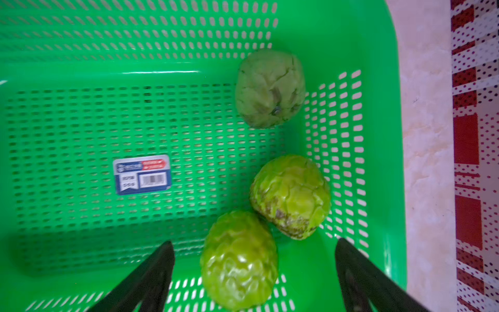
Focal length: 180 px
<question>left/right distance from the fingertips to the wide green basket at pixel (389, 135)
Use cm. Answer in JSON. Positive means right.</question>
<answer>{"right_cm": 8.9}</answer>
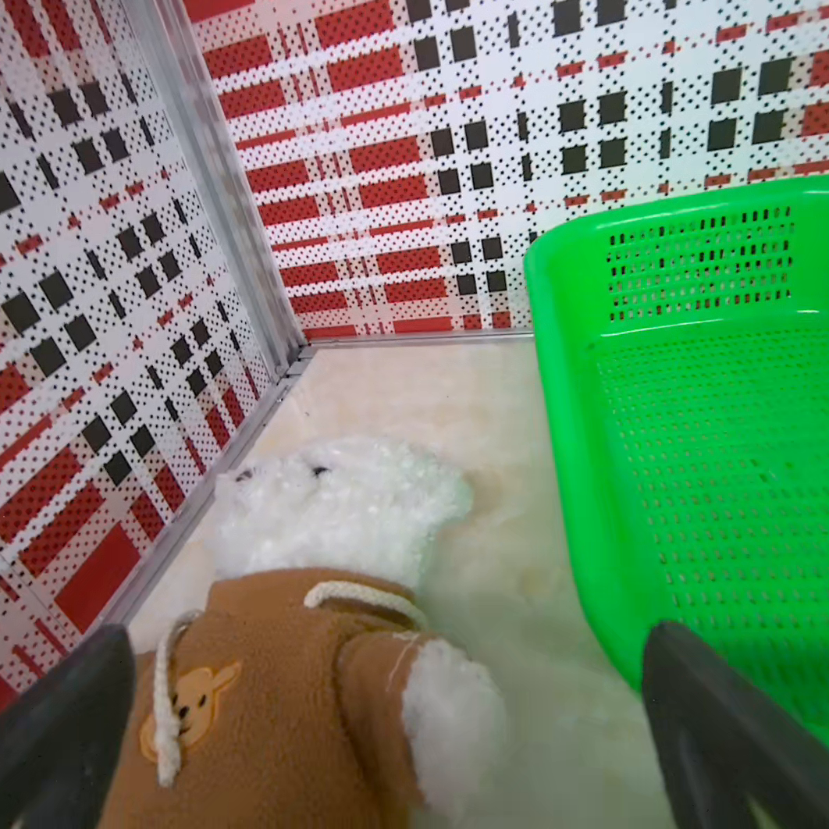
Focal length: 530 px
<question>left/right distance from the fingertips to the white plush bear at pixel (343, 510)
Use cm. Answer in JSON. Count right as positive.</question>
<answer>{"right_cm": -2.1}</answer>
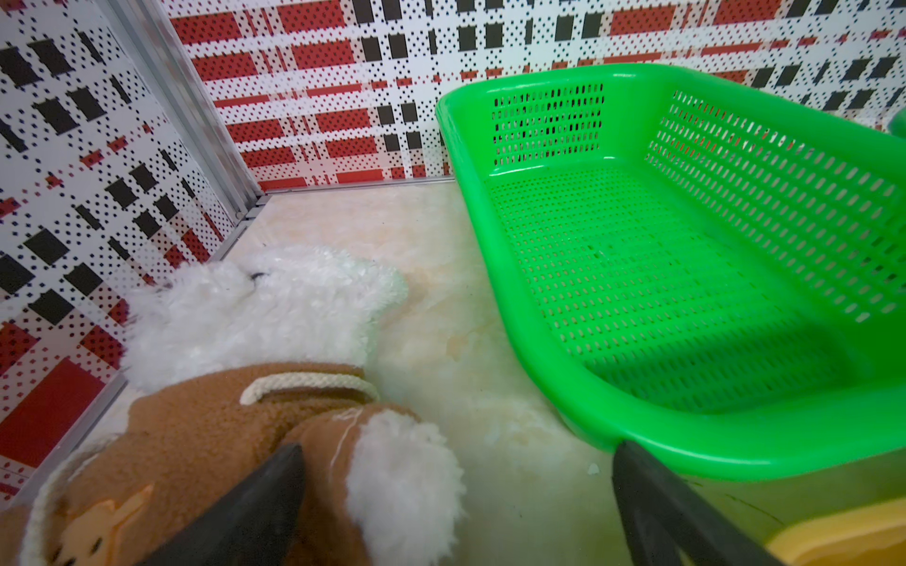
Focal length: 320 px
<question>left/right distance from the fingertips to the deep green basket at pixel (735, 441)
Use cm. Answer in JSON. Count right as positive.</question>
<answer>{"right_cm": 7.9}</answer>
